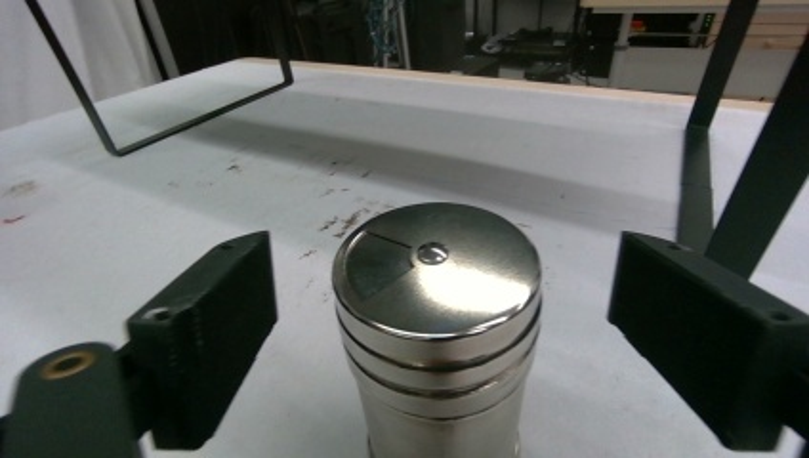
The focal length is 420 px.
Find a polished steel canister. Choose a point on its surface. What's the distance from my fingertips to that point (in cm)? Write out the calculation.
Where the fingertips would meet: pixel (437, 259), depth ~ 11.2 cm
Polished steel canister: pixel (435, 271), depth ~ 7.7 cm
Forward = object depth - fingertip depth = 7.7 - 11.2 = -3.5 cm
Right of the fingertips ~ -0.3 cm
Down from the fingertips ~ 0.0 cm
Total distance = sqrt(forward**2 + right**2 + down**2) = sqrt((-3.5)**2 + (-0.3)**2 + 0.0**2) = 3.5 cm
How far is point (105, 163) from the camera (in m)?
0.33
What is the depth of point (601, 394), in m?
0.14
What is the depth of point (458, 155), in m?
0.29
